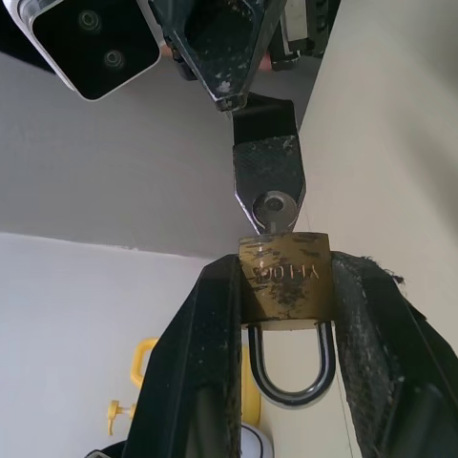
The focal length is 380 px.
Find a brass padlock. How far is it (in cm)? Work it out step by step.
Pixel: (287, 290)
Edges: (286, 233), (291, 407)
Apparent size = sqrt((291 - 286)^2 + (407 - 233)^2) = 174 px
Actual size: about 4.5 cm
Depth = focal length * actual size / apparent size = 380 * 4.5 / 174 = 9.8 cm
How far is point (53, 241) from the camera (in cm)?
86.5
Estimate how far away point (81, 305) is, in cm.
82.3
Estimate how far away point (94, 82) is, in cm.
14.5
